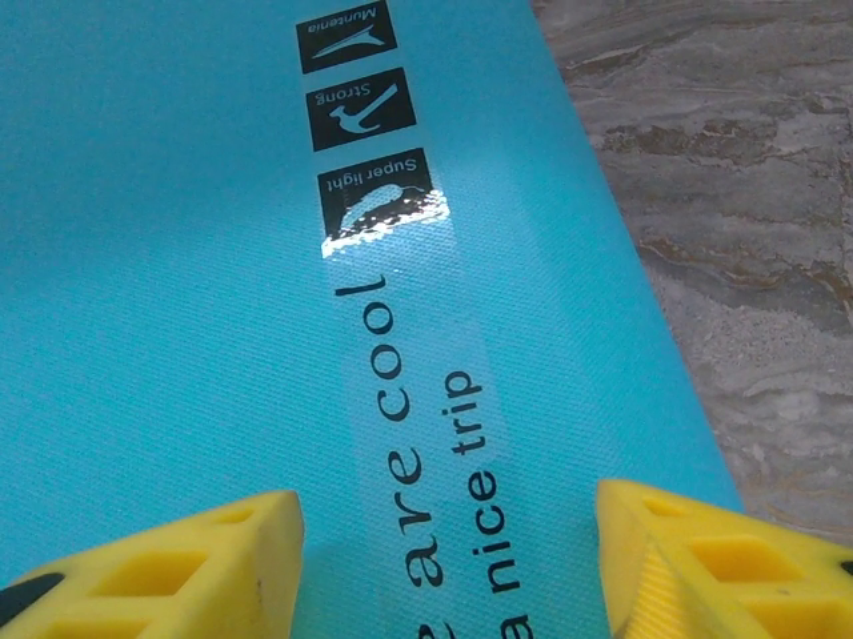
gripper approach offset of the turquoise lid @ x=173, y=266 (m): 0.053
finger alignment to the turquoise lid @ x=173, y=266 (m; use signs: + is left and down): 0.067, -0.028
